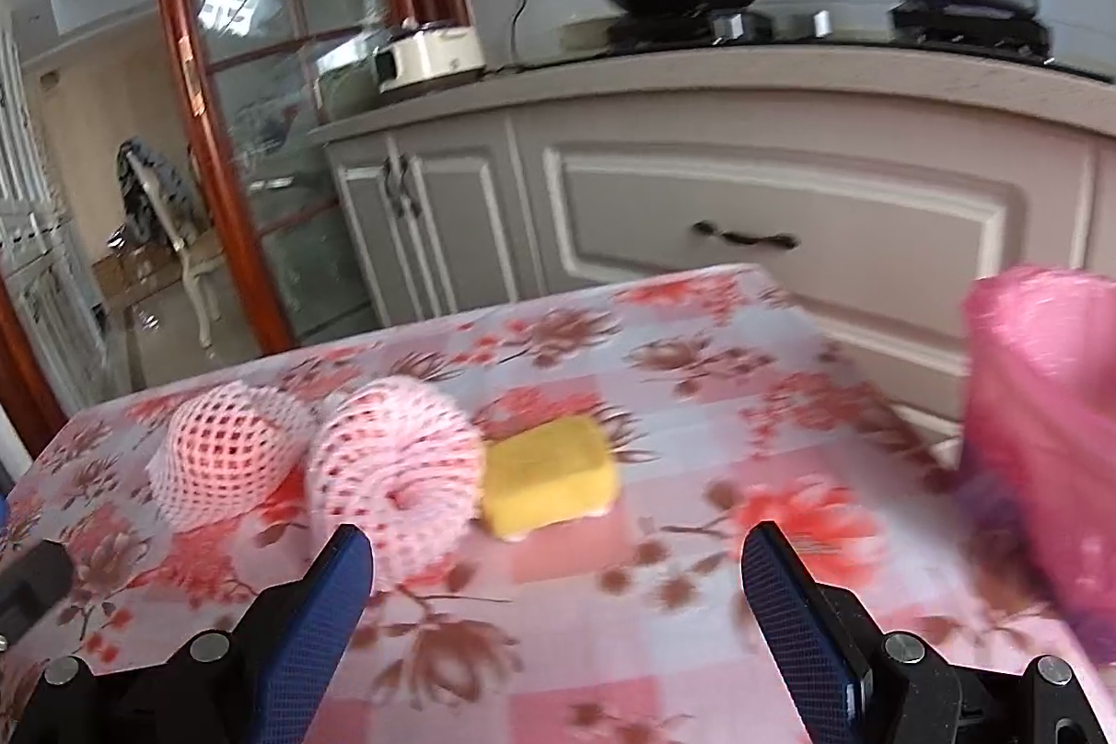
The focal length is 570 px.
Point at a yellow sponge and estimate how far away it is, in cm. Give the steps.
Location: (555, 470)
Edge pixels: (483, 495), (611, 457)
Size in the image = √((611 − 483)² + (495 − 457)²) = 134 px
True size ≈ 6.3 cm
Depth = focal length × true size / size in the image = 570 × 6.3 / 134 = 26.8 cm
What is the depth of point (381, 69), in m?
1.257
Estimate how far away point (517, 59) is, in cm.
142.7
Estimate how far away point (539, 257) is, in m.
0.901
